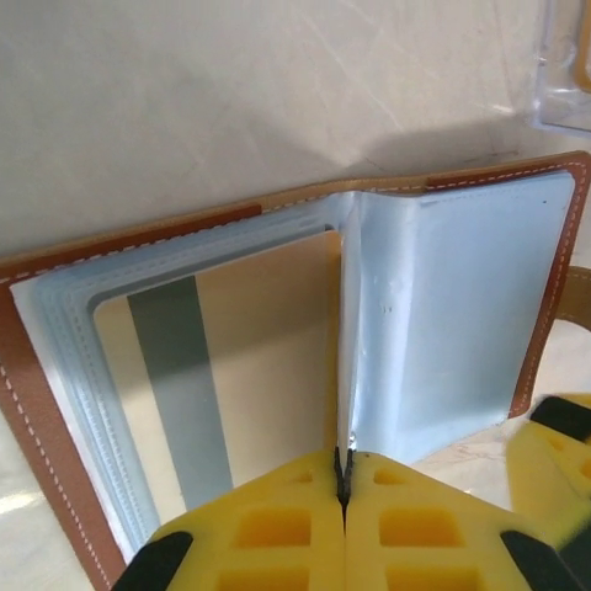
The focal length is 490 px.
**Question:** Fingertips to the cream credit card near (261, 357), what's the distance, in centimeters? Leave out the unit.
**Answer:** 4.1

